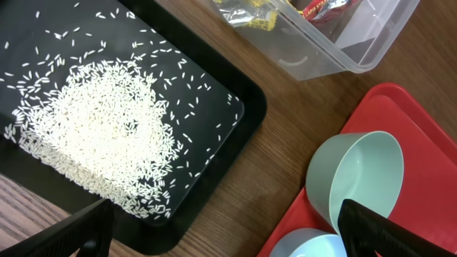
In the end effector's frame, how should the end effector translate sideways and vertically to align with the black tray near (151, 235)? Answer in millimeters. Left by 75 mm and down by 122 mm.
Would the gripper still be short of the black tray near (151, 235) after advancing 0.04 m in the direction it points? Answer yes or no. Yes.
